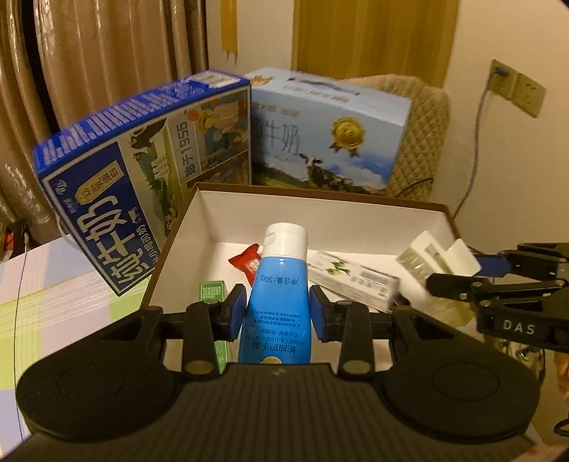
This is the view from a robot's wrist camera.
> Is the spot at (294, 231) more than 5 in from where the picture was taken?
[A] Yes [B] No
A
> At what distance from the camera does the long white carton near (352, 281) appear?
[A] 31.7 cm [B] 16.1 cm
A
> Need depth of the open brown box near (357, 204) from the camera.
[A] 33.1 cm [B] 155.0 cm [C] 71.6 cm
A
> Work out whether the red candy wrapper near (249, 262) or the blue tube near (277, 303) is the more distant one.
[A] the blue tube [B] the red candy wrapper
B
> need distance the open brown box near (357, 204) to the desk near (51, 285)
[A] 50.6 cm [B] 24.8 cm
A
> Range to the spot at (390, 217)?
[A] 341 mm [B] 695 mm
A
